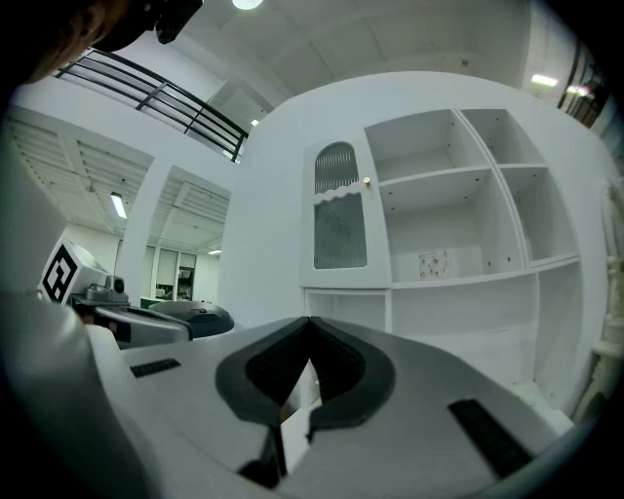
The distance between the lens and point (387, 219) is 25 inches.
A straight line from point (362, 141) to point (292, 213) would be 23 inches long.
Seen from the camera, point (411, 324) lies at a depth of 19 inches.
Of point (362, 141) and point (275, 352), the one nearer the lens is point (275, 352).
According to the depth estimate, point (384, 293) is 15 inches from the camera.
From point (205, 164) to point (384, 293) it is 82 inches.
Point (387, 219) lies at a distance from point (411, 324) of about 18 inches.
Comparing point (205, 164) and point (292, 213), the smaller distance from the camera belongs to point (292, 213).
